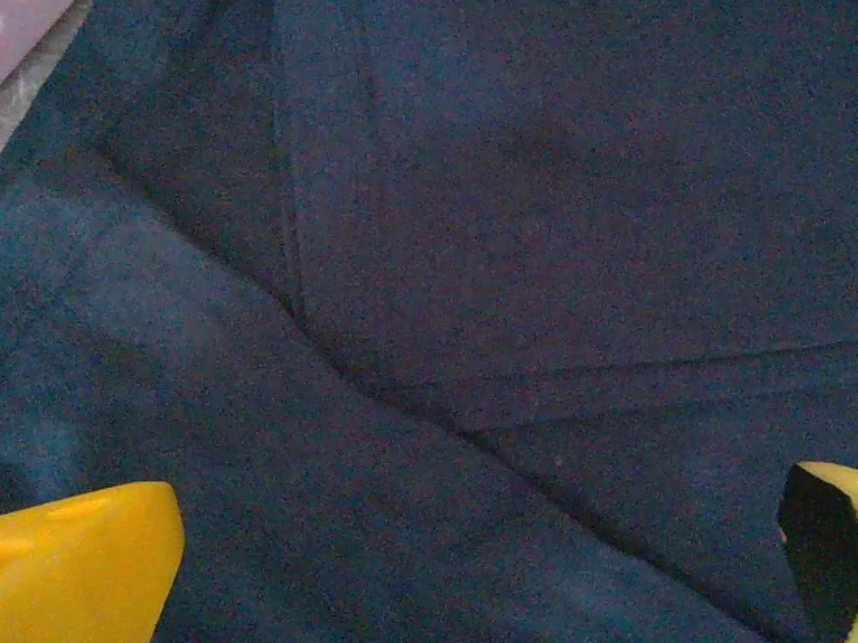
### Lateral offset, tool tip to the cloth at pixel (571, 208) (m)? Reply in plain English.
Seen from the wrist camera, the cloth at pixel (571, 208) is offset from the fingertips by 0.026 m to the right.

### How far is the cloth at pixel (571, 208) in front of your fingers, counting only the gripper's forward direction (m)? Reply in plain English.
Moving straight along its axis, the tool tip reaches the level of the cloth at pixel (571, 208) after 0.097 m.

